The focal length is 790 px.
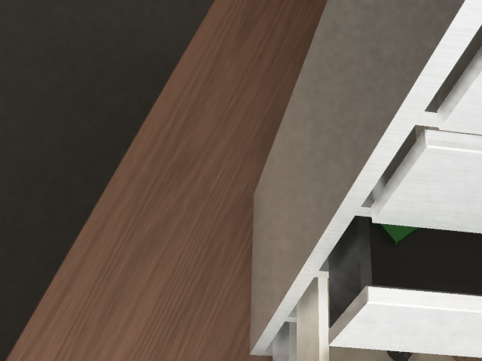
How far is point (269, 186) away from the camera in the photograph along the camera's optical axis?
82.0 centimetres

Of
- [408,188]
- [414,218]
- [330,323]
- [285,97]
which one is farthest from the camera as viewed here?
[285,97]

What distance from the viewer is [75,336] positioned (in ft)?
2.69

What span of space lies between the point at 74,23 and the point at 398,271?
151.8 cm

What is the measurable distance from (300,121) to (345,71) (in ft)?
0.49

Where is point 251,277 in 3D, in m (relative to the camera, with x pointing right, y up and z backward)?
(0.012, -0.109, -0.880)

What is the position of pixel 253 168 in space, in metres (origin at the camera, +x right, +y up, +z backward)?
(0.015, 0.014, -0.948)

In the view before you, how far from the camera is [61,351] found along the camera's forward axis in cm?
81.1

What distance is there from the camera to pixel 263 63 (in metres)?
1.02

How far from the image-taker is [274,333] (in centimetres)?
77.2

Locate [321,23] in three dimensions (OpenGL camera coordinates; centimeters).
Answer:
(6.6, 12.8, -64.1)

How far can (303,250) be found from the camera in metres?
0.62

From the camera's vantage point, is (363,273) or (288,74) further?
(288,74)

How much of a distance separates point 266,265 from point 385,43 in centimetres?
37.6

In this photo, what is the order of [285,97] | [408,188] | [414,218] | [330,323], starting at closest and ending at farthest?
[408,188] < [414,218] < [330,323] < [285,97]

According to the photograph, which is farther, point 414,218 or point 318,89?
point 318,89

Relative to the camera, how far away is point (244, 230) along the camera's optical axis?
908 millimetres

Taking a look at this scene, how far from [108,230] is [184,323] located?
13.7cm

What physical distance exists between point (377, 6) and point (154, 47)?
1542 mm

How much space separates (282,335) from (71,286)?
0.23 meters

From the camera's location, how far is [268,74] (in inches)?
40.05

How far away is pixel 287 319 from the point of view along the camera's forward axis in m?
0.73
